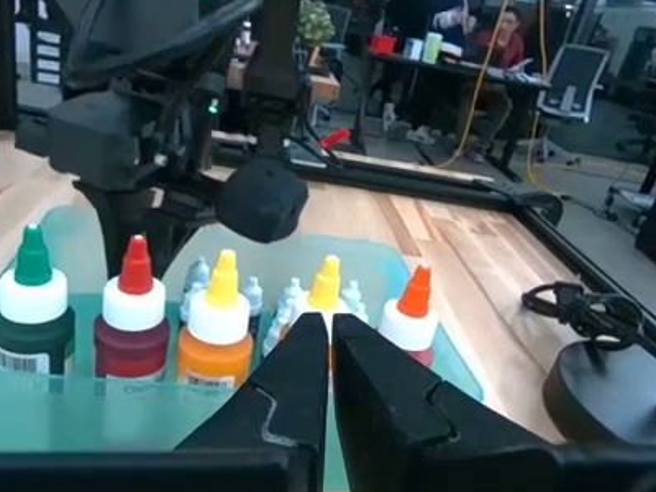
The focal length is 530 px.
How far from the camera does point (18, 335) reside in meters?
0.205

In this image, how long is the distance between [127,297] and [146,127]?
0.301ft

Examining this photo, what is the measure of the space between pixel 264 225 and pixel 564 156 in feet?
14.434

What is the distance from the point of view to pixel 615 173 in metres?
4.235

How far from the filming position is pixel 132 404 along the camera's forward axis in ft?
0.693

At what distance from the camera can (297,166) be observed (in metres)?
0.735

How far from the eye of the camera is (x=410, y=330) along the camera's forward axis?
24.6cm

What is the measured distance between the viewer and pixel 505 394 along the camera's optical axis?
1.264 feet

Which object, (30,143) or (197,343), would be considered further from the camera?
(30,143)

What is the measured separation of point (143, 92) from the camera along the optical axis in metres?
0.271

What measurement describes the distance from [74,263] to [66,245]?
0.63 inches

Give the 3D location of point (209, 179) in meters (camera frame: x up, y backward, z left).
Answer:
(0.040, -0.315, 0.071)

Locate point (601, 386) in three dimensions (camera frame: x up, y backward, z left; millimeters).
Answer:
(-97, -377, -187)

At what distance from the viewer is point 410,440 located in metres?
0.064

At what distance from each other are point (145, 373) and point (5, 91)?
2.087 ft

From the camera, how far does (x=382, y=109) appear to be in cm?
375.8

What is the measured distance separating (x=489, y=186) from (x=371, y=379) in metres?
0.769

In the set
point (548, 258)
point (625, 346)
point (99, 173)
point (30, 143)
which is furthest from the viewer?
point (548, 258)

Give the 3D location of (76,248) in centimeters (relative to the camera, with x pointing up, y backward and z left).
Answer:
(-0.2, -36.2, 17.8)

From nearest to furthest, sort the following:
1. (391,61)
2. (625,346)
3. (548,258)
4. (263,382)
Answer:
1. (263,382)
2. (625,346)
3. (548,258)
4. (391,61)

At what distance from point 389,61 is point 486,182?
2.863 m

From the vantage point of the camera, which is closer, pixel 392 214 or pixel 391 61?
pixel 392 214
